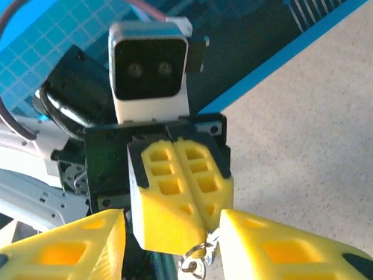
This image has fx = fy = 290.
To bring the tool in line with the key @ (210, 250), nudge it right.
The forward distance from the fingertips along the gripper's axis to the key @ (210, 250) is 16 millimeters.
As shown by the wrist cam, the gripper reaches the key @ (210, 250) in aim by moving down.
